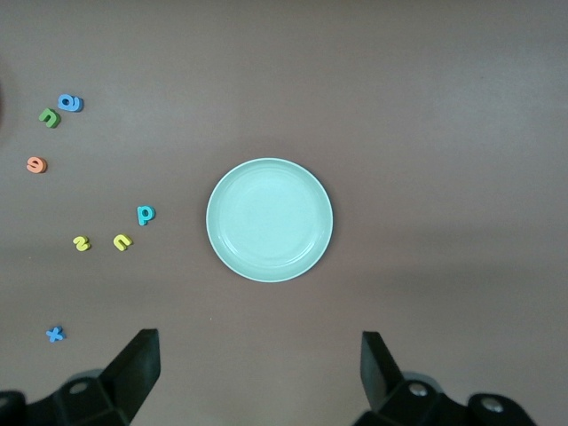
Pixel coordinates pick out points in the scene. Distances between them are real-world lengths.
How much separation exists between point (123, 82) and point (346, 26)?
35.5 cm

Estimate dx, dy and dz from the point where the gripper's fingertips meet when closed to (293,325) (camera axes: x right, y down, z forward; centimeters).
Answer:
(2.3, 13.2, 42.9)

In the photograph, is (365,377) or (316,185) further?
(316,185)

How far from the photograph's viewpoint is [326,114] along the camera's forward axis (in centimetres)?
53.5

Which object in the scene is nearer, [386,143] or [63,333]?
[386,143]

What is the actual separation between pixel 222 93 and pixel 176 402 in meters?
0.550

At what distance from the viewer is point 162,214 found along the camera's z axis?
22.33 inches

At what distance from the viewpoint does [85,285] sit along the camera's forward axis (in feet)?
1.941

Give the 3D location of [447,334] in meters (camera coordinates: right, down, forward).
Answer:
(0.278, 0.206, 0.587)

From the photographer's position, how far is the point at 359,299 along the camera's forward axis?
1.908 ft

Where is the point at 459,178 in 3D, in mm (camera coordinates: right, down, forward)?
(276, -57, 546)

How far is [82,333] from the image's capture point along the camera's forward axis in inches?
23.88

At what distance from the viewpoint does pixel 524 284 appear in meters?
0.570

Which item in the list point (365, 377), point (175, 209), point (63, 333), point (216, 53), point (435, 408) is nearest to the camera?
point (435, 408)

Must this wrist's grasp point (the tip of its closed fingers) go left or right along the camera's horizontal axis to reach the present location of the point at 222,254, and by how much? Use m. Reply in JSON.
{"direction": "left", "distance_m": 0.092}

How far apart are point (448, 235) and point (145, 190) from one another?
0.502 metres

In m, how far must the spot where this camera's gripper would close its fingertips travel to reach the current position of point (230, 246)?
0.407

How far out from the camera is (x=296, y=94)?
1.744 feet

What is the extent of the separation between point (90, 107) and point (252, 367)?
1.684ft

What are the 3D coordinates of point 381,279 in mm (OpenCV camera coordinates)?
(159, 108, 575)

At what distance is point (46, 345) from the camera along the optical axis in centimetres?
61.2

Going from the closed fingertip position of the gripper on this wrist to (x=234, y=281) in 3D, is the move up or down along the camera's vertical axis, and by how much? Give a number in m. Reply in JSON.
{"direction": "down", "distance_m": 0.055}

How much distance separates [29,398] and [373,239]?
0.689 metres

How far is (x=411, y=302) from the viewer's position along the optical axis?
0.580 meters

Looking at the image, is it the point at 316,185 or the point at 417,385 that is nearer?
the point at 417,385

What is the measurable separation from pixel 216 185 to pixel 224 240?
0.092 metres

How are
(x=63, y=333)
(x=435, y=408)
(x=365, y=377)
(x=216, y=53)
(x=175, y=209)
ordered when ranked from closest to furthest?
1. (x=435, y=408)
2. (x=365, y=377)
3. (x=216, y=53)
4. (x=175, y=209)
5. (x=63, y=333)
